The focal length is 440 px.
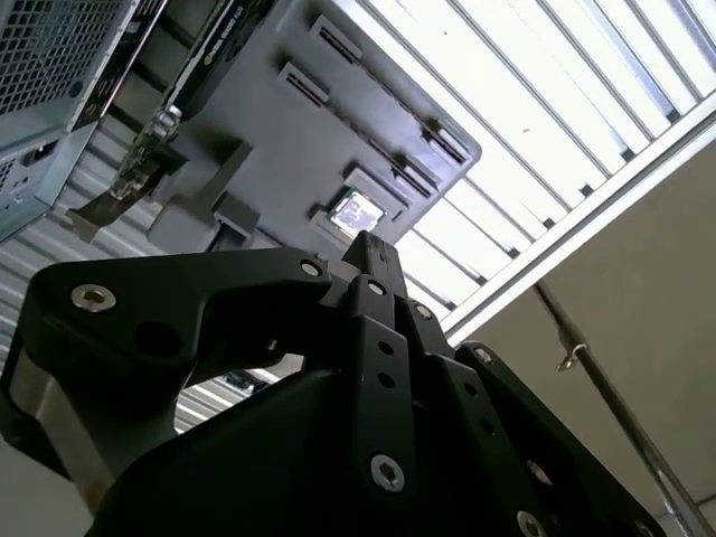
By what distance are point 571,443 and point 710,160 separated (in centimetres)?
135.2

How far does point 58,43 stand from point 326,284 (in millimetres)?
203

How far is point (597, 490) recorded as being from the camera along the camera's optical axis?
0.08 meters

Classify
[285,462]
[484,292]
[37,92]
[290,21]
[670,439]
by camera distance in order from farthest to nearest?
[670,439], [484,292], [290,21], [37,92], [285,462]

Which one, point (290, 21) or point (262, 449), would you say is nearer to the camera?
point (262, 449)

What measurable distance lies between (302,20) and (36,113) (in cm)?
17.2

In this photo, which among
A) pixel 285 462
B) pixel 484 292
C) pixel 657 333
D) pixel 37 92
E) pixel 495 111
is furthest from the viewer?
pixel 657 333

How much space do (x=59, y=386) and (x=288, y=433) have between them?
36 mm

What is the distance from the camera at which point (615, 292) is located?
114.1 cm

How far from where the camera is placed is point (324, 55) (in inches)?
12.15

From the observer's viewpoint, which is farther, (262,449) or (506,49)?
(506,49)

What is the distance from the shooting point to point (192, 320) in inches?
3.06

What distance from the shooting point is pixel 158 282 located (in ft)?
0.27

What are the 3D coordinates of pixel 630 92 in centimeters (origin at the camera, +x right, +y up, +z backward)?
(20.7, 13.3, -33.2)

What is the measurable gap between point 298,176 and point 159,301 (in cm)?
29.0

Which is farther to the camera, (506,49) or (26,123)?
(506,49)

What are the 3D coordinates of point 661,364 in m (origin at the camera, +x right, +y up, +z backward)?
(0.870, -0.275, -1.250)

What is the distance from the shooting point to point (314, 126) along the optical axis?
1.101 feet

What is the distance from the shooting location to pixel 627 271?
3.661ft

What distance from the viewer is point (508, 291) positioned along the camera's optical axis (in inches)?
16.69

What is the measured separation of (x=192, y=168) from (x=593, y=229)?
346 millimetres

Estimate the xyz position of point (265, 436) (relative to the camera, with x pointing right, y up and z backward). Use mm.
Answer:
(-14, -26, -67)

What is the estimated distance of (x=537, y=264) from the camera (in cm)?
40.9
